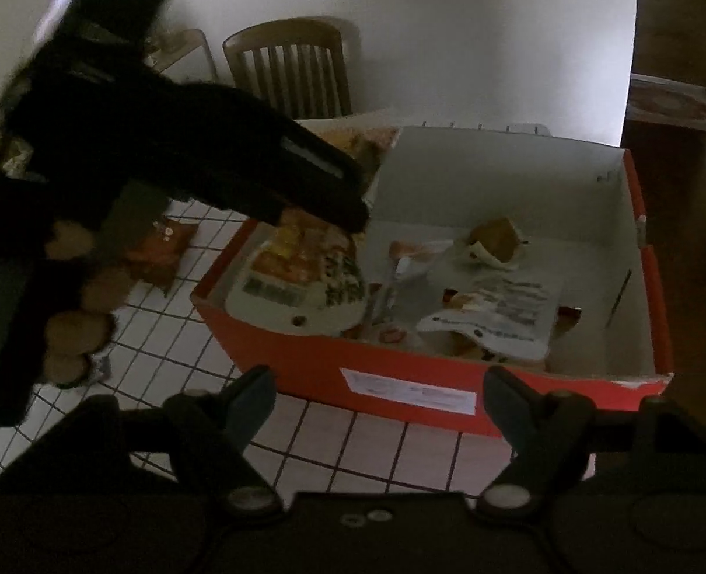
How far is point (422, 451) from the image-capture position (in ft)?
0.904

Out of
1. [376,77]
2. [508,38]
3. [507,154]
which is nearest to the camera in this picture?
[507,154]

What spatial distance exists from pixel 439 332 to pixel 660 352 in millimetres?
122

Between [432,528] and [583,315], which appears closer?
[432,528]

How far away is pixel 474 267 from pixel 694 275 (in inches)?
51.47

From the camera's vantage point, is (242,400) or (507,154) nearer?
(242,400)

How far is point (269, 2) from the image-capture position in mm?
1046

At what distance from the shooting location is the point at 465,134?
333mm

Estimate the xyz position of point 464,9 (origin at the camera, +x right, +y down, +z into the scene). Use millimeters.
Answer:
(276, -710, 922)

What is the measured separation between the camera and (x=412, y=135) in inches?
13.80

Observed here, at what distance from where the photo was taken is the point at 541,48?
934 millimetres

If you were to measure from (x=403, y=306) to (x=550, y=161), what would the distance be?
17.2 cm

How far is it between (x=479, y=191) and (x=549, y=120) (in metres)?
0.932

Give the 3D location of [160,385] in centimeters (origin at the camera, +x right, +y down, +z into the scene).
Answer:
(-17.1, 8.8, 35.2)

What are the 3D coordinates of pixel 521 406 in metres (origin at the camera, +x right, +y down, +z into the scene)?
(0.041, 0.030, 0.098)

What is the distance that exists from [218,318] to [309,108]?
1126 mm

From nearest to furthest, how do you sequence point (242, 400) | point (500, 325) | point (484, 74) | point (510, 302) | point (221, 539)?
1. point (221, 539)
2. point (242, 400)
3. point (500, 325)
4. point (510, 302)
5. point (484, 74)

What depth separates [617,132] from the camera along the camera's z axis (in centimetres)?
103.3

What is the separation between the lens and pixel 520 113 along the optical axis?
110.1cm

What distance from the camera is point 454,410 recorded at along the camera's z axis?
24.9cm

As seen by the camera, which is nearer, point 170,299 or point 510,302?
point 510,302

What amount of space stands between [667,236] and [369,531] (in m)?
1.680

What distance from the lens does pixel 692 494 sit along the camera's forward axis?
4.5 cm
